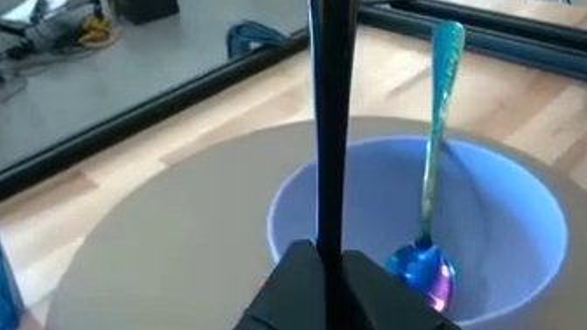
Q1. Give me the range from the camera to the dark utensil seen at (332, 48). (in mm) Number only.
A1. 91

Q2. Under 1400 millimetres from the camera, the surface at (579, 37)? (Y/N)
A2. Y

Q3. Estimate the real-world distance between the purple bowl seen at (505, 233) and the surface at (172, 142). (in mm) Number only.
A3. 310

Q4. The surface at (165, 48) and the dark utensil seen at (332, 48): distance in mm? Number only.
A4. 2981

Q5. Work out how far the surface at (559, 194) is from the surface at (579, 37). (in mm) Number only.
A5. 253

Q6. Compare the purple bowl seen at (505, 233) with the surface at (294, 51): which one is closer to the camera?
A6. purple bowl seen at (505, 233)

